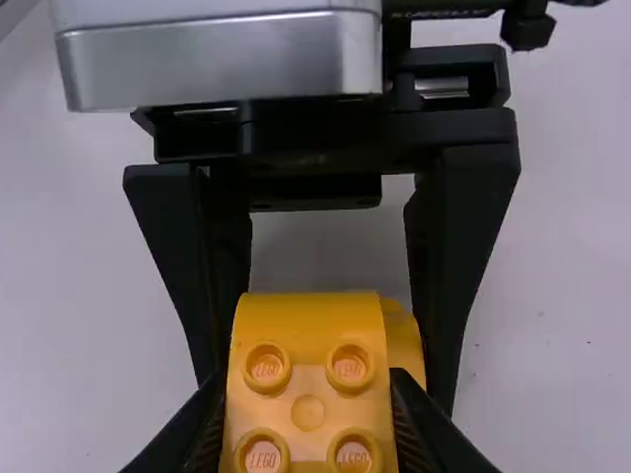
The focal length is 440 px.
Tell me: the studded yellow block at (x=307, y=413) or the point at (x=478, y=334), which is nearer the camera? The studded yellow block at (x=307, y=413).
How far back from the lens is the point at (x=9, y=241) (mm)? 199 millimeters.
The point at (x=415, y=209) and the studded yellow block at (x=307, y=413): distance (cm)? 7 centimeters.
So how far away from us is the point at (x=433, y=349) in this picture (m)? 0.12 meters.
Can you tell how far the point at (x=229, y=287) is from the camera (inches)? 5 inches.
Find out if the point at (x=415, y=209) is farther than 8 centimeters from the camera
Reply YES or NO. YES.
